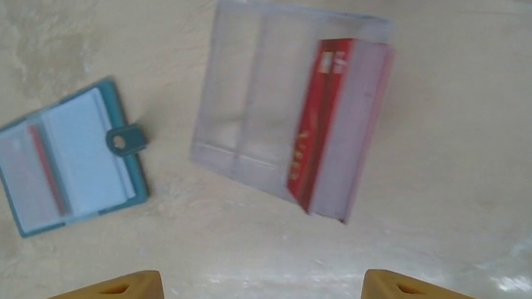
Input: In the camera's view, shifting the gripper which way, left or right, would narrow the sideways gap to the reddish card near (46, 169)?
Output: left
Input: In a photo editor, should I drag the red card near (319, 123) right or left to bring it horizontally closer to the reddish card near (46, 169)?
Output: left
